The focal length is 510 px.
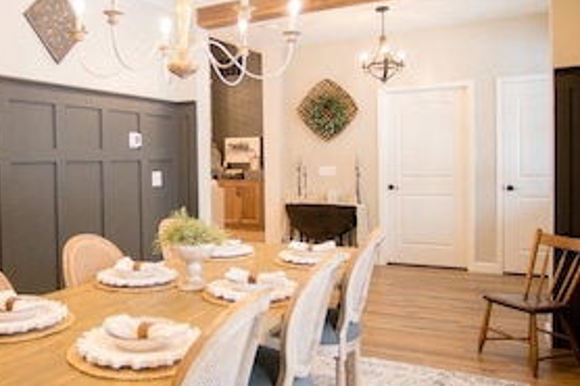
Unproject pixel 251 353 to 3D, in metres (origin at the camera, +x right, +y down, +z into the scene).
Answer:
(-0.13, 0.45, 1.47)

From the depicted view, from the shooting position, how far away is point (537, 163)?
6141mm

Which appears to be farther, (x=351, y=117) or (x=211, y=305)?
(x=351, y=117)

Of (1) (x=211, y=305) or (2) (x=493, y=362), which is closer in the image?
(1) (x=211, y=305)

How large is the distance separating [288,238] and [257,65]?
2.81 m

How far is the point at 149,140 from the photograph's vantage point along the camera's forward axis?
14.1ft

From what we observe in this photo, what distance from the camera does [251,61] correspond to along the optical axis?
7.66 m

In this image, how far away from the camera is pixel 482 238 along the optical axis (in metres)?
6.34

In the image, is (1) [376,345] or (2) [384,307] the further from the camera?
(2) [384,307]

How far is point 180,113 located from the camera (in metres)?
4.67

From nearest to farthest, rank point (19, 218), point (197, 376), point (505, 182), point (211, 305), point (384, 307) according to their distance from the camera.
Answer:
point (197, 376) → point (211, 305) → point (19, 218) → point (384, 307) → point (505, 182)

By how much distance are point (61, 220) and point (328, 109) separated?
3.98 metres

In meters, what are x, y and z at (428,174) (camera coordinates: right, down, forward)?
(1.52, -0.24, 6.52)

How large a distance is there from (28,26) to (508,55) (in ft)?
16.4

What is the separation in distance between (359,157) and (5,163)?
4.49 m

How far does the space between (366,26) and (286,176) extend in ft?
6.77

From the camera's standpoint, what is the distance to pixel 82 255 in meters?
2.38

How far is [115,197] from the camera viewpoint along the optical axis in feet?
12.9

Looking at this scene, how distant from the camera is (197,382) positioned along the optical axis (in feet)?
3.94

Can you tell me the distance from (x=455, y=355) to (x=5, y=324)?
2.94m

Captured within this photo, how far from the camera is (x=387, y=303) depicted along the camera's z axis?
16.1 feet

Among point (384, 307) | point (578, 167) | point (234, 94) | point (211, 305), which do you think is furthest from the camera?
point (234, 94)

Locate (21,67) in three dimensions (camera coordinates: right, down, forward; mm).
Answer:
(-1745, -817, 3028)
